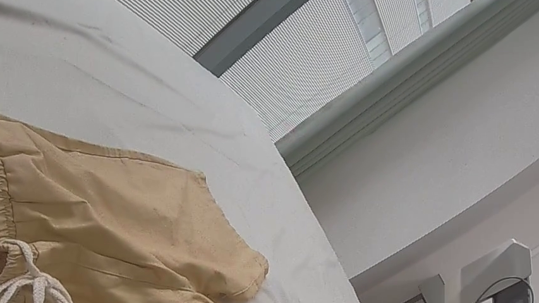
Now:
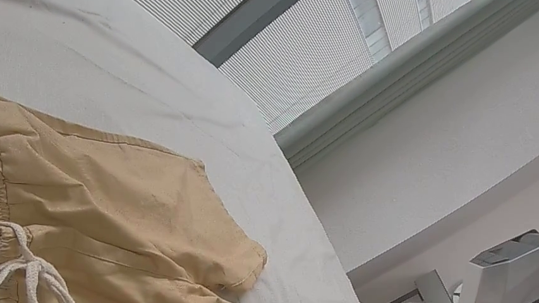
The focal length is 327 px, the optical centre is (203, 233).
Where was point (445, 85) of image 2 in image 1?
[445, 89]
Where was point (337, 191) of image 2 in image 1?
[339, 198]
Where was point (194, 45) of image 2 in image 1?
[195, 55]
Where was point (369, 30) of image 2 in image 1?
[369, 35]
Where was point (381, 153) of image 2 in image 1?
[383, 158]
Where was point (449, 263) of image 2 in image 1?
[452, 267]
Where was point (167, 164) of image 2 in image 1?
[168, 176]
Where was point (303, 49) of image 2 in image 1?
[303, 56]
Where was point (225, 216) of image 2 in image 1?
[227, 227]
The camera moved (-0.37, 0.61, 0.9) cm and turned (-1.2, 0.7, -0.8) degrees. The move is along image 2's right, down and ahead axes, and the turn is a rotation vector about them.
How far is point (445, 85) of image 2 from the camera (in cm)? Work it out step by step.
Match in image 1: (445, 89)
Lens distortion: too large to triangulate
Depth ~ 173.8 cm
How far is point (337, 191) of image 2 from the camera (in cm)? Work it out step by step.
Match in image 1: (339, 198)
Lens distortion: too large to triangulate
Depth ~ 209.4 cm
